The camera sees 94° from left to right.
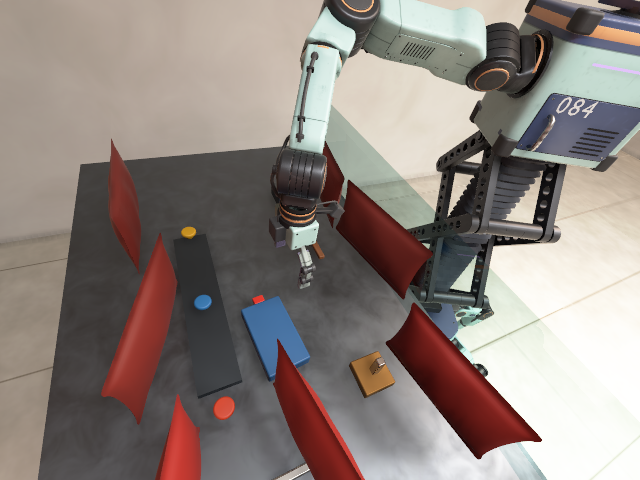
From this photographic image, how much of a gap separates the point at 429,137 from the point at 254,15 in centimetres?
153.3

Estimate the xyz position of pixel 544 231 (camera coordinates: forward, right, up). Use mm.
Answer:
(810, 612, 23)

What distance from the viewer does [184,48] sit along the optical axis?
4.247 feet

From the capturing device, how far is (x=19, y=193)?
1437 millimetres

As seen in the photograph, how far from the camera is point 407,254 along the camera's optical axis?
0.62 metres

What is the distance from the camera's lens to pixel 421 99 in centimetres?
201.9

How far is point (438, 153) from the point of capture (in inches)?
98.35

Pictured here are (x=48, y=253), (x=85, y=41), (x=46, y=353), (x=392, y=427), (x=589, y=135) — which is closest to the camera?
(x=392, y=427)

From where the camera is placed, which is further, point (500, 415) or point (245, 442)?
point (245, 442)

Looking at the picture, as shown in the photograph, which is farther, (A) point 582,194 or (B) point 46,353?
(A) point 582,194

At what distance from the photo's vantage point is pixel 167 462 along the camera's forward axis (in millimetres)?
308

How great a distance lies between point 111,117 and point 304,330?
139.1 cm

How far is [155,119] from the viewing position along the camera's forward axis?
1.45m

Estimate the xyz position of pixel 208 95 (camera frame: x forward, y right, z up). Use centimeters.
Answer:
(146.6, -55.0, 71.3)

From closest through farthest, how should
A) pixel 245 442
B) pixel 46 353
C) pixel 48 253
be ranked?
pixel 245 442, pixel 46 353, pixel 48 253

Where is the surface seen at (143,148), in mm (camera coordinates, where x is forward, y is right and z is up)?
(1520, -903, 468)

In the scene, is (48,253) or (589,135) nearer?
(589,135)

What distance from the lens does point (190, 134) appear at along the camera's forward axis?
1.56m

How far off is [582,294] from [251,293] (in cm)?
223.7

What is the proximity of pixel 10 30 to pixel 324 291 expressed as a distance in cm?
144.7

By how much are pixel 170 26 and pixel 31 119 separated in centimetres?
70.9

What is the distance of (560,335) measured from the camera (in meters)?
1.68

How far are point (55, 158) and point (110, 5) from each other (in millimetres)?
730
